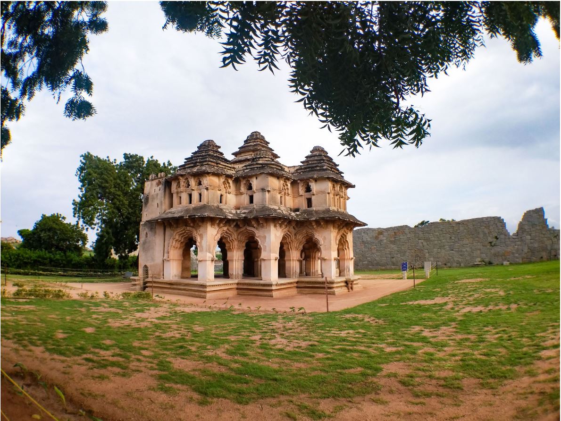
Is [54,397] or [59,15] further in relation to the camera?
[59,15]

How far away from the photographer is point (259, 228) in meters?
15.6

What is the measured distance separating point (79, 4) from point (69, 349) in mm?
4686

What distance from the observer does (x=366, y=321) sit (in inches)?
352

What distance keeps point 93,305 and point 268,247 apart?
25.9 ft

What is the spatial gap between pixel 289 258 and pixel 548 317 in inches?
526

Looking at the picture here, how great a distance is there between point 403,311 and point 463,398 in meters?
5.84

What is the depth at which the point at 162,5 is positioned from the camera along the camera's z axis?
4899 millimetres

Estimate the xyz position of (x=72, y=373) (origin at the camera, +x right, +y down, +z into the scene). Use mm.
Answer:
(-2545, 1994, 4101)

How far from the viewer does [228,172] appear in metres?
16.2

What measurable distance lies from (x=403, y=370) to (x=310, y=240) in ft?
41.3

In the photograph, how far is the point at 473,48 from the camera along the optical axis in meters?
4.33

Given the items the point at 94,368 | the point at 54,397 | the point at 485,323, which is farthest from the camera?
the point at 485,323

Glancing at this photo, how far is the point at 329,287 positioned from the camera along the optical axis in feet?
51.1

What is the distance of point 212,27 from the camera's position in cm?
502

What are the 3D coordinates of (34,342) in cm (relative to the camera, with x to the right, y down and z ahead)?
(-323, 173, 439)

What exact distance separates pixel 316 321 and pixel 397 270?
65.7ft

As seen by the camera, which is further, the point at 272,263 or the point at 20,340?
the point at 272,263

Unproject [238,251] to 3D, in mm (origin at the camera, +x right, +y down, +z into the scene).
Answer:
(-1996, 1963, 16109)

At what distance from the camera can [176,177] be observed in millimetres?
16406

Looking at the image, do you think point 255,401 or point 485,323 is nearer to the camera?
point 255,401

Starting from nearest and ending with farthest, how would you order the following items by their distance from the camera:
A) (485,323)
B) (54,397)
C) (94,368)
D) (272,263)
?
(54,397)
(94,368)
(485,323)
(272,263)

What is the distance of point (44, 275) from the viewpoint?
1976 cm
